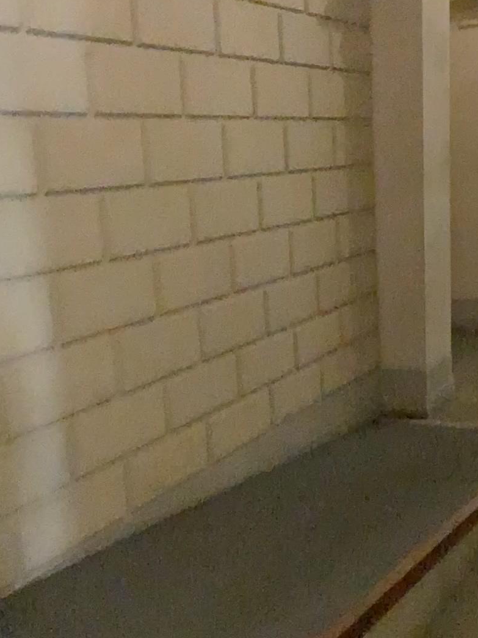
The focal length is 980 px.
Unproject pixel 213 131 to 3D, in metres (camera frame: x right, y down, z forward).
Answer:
(-0.11, -0.88, 4.69)

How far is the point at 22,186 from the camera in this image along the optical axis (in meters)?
3.56

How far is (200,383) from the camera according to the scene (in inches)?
183

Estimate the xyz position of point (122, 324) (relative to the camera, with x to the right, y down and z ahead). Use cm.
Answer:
(-48, 2, 410)

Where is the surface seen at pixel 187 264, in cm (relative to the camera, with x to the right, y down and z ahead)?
(-24, -25, 451)

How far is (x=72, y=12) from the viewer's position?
12.4ft

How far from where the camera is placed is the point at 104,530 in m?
4.04

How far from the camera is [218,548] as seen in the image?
395 cm

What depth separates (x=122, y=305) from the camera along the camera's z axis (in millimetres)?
4091

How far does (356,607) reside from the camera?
3.13m

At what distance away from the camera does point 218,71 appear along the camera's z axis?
472 cm

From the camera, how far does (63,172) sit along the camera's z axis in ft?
12.3
